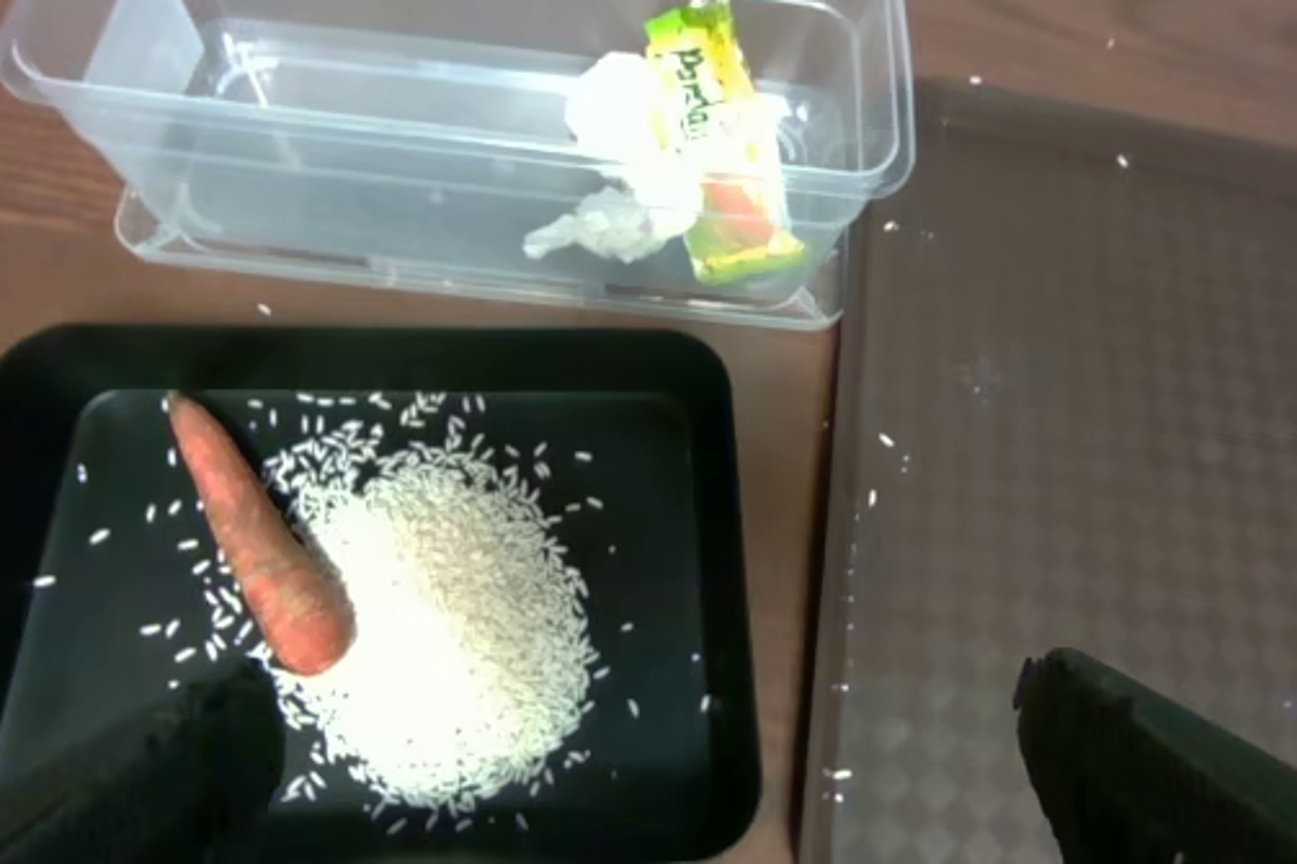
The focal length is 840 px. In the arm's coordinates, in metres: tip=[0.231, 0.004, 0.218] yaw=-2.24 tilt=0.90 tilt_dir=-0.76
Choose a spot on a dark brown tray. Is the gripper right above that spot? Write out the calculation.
Dark brown tray: at (1151, 413)
Where the gripper would land: (573, 763)
Error right in the picture ≈ 0.256 m
Error up in the picture ≈ 0.147 m
Picture right, in the arm's axes = (cos(yaw), sin(yaw)) = (cos(-2.24), sin(-2.24)) = (-0.620, -0.784)
Picture up, in the arm's axes = (-sin(yaw), cos(yaw)) = (0.784, -0.620)
Move = error right × picture right + error up × picture up = 0.256 × (-0.620, -0.784) + 0.147 × (0.784, -0.620) = (-0.043, -0.292) m
New position = tip + move = (0.231, 0.004) + (-0.043, -0.292) = (0.188, -0.288) m
Distance to move = √((-0.043)² + (-0.292)²) = 0.295 m
Lined up (within 0.02 m)? 0.295 ≥ 0.02, so no
